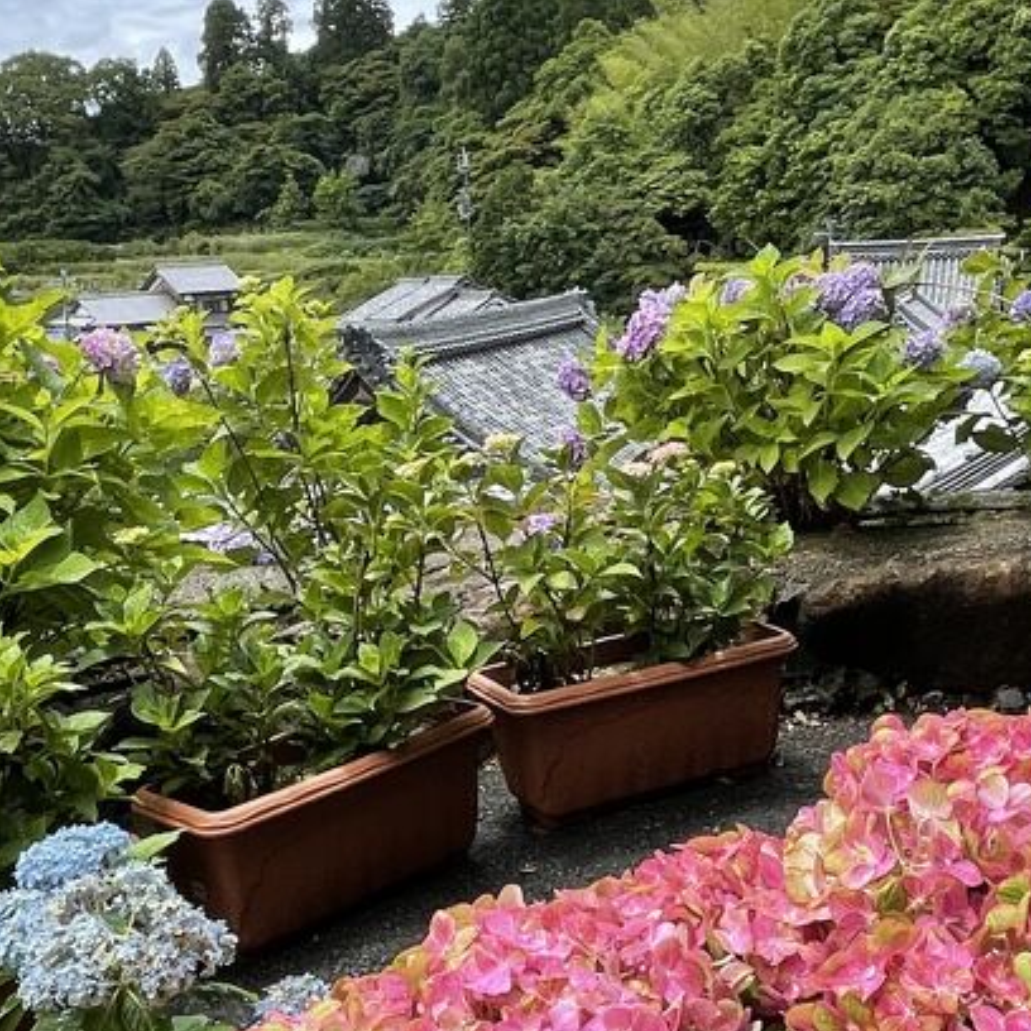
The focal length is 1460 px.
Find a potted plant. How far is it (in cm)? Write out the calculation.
Position in the image: (314, 643)
Opposite edges: (294, 931), (329, 319)
Size in pixels = √((329 − 294)² + (931 − 319)²) = 613 px
True size ≈ 109.5 cm
Depth = focal length × true size / size in pixels = 1460 × 109.5 / 613 = 260.8 cm
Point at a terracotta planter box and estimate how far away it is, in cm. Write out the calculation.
Position in the image: (327, 835)
Opposite edges: (183, 888), (476, 779)
Size in pixels = √((476 − 183)² + (888 − 779)²) = 313 px
True size ≈ 53.0 cm
Depth = focal length × true size / size in pixels = 1460 × 53.0 / 313 = 247.2 cm
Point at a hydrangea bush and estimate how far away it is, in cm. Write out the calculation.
Position in the image: (784, 382)
Opposite edges: (602, 339), (943, 418)
Size in pixels = √((943 − 602)² + (418 − 339)²) = 350 px
True size ≈ 87.9 cm
Depth = focal length × true size / size in pixels = 1460 × 87.9 / 350 = 366.7 cm
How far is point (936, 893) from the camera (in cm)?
142.6
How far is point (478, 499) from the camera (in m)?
2.852
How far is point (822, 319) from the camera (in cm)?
367.5
